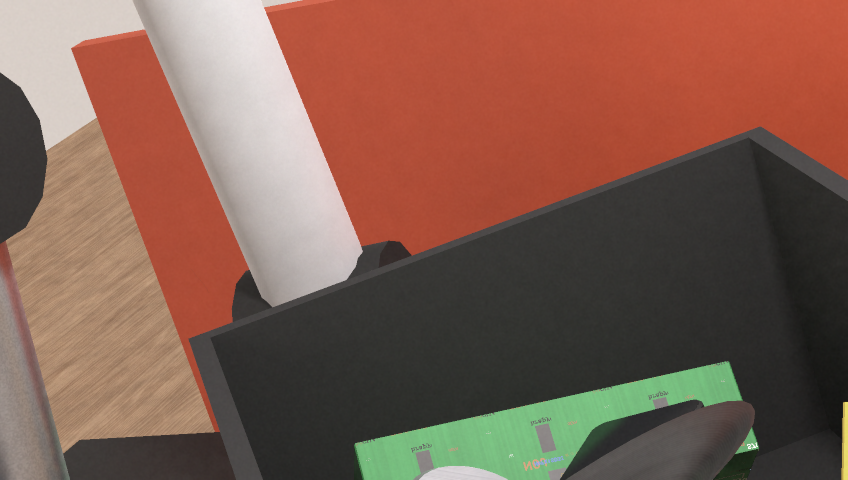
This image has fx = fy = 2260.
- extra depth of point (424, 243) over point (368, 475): 2.1 feet.
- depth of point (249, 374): 4.8 feet.
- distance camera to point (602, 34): 5.8 feet.
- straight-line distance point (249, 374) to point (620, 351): 0.8 feet.
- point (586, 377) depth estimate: 4.9 feet.
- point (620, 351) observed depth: 4.9 feet.
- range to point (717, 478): 4.4 feet.
